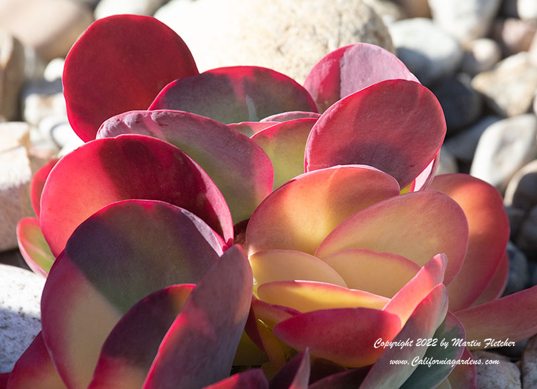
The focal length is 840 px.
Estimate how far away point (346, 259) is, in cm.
46.0
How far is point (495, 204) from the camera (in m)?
0.58
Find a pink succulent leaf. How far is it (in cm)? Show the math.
Pixel: (124, 182)
Edge pixels: (43, 188), (211, 181)
Size in pixels = √((211 - 43)² + (188 - 181)²) = 168 px
Real size ≈ 9.0 cm
Distance from the camera = focal length × real size / size in pixels = 840 × 9.0 / 168 = 45.0 cm
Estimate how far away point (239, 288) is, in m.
0.39
